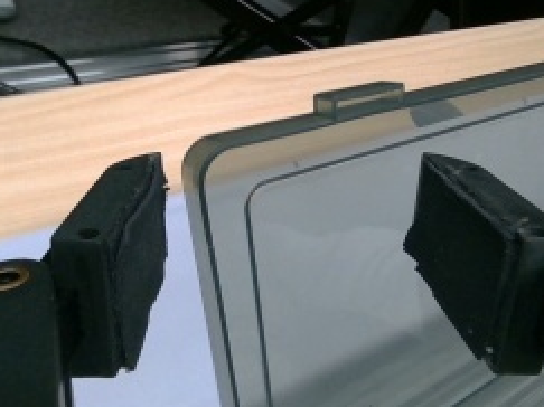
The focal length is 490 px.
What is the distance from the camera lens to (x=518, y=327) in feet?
0.26

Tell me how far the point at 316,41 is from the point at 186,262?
0.58 metres

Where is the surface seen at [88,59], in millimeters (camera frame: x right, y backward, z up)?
(-436, -1131, 343)

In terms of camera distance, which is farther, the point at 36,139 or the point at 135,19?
the point at 135,19

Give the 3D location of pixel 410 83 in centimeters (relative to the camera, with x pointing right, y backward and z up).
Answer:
(10.8, -37.8, 9.3)

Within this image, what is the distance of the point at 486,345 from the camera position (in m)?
0.08

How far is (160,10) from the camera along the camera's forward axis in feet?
4.23

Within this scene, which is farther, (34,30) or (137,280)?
(34,30)

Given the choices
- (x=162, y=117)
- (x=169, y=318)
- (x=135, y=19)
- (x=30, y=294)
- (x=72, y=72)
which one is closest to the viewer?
(x=30, y=294)

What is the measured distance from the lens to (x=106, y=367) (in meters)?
0.08

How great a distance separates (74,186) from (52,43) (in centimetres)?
103.5

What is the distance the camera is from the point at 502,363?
8.2 centimetres

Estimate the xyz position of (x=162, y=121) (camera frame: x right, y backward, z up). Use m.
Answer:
(-0.066, -0.290, 0.049)

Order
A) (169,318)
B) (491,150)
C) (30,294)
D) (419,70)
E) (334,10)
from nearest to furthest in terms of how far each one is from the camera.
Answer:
1. (30,294)
2. (491,150)
3. (169,318)
4. (419,70)
5. (334,10)

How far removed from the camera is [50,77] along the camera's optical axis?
3.480ft

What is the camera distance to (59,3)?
1196mm

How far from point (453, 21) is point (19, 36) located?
1.15 m

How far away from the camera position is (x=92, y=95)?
0.940 ft

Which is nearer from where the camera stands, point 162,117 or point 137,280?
point 137,280

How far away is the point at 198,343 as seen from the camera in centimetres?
20.7

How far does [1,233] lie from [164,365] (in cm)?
10.4

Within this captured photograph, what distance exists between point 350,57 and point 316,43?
37.2cm

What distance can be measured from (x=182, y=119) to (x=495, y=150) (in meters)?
0.19
